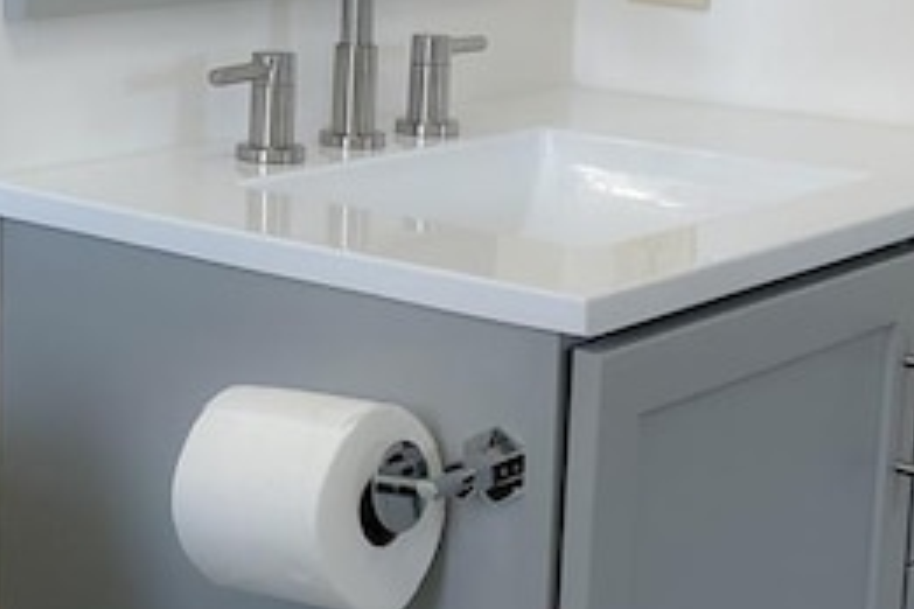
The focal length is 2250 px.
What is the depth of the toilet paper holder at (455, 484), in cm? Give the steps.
Endpoints: (360, 509), (523, 451)
True span ≈ 10.2 cm
Span in pixels = √((523 - 360)² + (509 - 451)²) = 173 px
Depth = focal length × true span / span in pixels = 2250 × 10.2 / 173 = 132.7 cm
